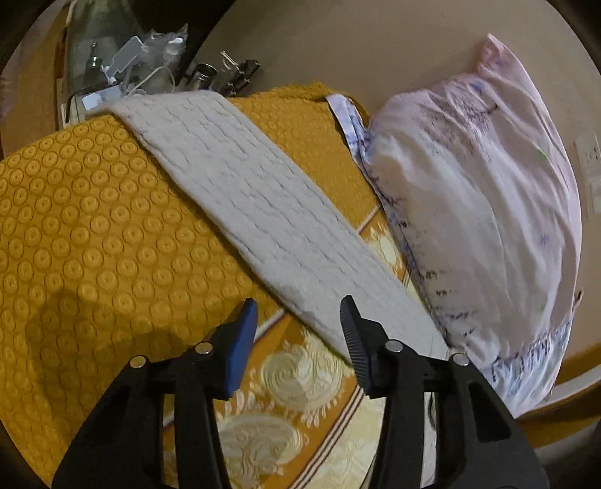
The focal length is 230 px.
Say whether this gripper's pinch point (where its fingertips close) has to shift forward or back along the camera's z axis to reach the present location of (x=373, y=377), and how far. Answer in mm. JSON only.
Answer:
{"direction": "back", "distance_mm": 65}

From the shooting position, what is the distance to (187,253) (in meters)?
0.113

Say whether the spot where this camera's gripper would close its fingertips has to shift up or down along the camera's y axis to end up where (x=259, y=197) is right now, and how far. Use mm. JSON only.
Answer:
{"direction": "up", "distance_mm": 66}

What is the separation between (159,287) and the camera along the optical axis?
0.319 ft

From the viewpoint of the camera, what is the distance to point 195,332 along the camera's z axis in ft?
0.335

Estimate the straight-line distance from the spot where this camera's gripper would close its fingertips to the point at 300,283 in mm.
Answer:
24

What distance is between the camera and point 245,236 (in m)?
0.135

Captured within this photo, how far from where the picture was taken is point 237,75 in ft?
1.422

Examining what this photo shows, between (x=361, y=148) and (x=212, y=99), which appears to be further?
(x=361, y=148)

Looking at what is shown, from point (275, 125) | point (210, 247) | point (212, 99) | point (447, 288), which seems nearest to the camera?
point (210, 247)

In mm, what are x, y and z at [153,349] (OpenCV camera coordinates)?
(-68, 49, 84)

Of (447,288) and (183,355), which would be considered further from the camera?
(447,288)

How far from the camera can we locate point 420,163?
255mm

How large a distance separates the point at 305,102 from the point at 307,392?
0.306 metres

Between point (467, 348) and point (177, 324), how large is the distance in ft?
1.529

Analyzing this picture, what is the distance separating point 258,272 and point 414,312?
0.231 m

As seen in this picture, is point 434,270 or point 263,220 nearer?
point 263,220

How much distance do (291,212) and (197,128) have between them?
3.58 inches

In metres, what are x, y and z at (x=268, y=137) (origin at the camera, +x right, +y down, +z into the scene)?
(-0.027, -0.094, 0.186)

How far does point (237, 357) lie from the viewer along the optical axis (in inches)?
3.01

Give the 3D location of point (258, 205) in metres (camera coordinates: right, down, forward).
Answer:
(-0.027, -0.025, 0.148)

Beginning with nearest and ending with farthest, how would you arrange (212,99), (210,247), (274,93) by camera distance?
(210,247)
(212,99)
(274,93)

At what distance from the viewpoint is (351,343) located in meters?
0.094

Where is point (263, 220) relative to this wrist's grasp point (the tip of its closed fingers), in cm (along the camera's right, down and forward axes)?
(-2.3, -5.0, 1.7)

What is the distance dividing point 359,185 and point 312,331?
0.197m

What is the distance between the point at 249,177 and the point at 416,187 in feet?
0.724

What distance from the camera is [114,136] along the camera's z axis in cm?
9.3
